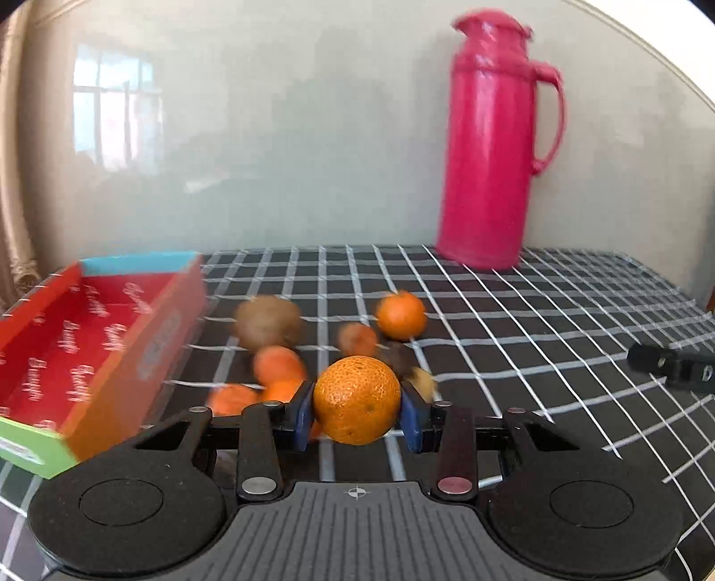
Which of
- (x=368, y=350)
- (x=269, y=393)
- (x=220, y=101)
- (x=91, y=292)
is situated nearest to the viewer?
(x=269, y=393)

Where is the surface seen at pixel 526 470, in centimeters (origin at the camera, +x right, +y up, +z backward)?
(3.7, -3.6, -6.0)

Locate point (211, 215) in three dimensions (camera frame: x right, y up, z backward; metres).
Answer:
(-0.231, 0.146, -0.478)

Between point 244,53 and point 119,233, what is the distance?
0.365 m

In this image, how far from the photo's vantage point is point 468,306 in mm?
341

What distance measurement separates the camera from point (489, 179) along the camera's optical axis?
15.34 inches

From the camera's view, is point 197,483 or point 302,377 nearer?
point 197,483

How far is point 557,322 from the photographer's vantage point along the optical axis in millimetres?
315

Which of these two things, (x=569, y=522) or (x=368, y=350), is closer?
(x=569, y=522)

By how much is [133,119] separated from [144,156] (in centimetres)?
7.1

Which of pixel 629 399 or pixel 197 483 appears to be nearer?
pixel 197 483

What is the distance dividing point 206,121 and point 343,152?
219 millimetres

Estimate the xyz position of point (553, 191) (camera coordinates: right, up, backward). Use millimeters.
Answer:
(362, 215, -512)

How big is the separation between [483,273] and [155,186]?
1.694ft

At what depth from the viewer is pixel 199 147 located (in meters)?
0.426

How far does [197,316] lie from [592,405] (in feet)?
1.160

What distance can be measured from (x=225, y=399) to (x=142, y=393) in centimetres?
6.2

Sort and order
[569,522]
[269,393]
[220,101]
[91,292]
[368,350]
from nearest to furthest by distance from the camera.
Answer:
[569,522] → [269,393] → [368,350] → [91,292] → [220,101]

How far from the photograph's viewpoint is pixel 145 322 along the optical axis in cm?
18.8

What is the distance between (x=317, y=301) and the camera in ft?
1.124

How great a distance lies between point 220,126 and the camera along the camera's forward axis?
41.7cm

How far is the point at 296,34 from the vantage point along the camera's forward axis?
362mm

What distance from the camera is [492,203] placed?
1.319 feet
